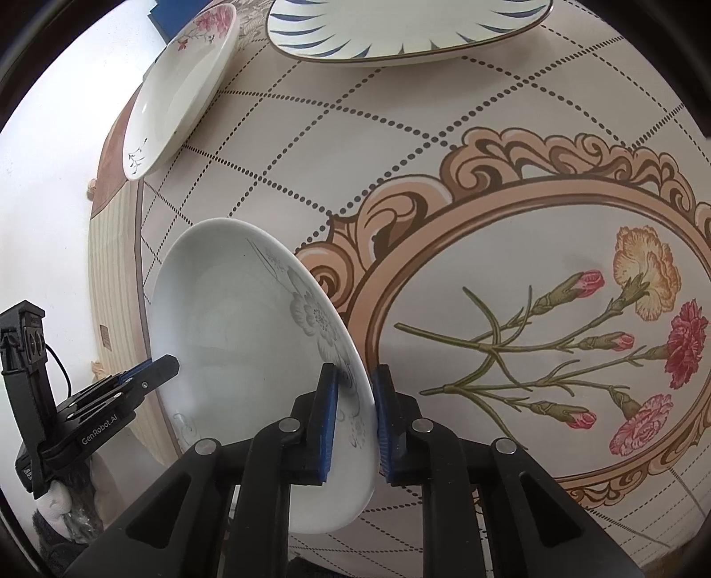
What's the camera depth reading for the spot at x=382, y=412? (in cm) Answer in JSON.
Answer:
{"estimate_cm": 8.6}
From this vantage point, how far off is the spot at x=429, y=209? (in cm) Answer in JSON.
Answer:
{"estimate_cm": 11.5}
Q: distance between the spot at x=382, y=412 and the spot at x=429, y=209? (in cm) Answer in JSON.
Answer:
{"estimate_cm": 8.7}
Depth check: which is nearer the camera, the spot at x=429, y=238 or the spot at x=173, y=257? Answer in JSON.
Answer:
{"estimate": "spot at x=429, y=238"}
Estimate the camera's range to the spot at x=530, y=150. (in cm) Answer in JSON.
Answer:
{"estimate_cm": 9.0}
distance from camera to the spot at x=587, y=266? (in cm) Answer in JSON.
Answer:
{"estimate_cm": 8.7}
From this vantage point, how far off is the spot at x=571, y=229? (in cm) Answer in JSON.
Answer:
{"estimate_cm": 8.8}
